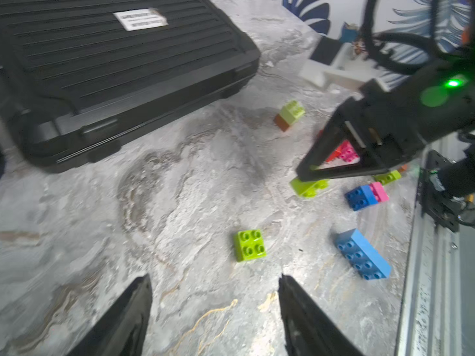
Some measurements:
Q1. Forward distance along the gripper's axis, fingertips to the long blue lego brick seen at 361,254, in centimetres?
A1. Approximately 14.9 cm

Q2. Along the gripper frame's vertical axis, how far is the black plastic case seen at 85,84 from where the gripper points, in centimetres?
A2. 5.7 cm up

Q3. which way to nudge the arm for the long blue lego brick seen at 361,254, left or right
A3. Right

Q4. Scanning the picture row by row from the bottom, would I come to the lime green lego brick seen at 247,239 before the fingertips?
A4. No

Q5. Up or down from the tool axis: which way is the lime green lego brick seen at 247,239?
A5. Down

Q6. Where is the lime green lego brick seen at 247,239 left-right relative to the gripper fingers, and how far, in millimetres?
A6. 38 mm to the right

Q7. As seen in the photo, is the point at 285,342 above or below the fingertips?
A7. Below

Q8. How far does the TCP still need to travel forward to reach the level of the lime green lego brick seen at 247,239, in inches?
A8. Approximately 5.3 in

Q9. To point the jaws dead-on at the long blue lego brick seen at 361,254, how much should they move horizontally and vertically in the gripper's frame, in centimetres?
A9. 19.7 cm to the right / 14.4 cm down

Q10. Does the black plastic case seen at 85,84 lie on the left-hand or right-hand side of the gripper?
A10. Left

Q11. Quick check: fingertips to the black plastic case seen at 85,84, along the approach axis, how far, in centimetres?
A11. Approximately 17.8 cm

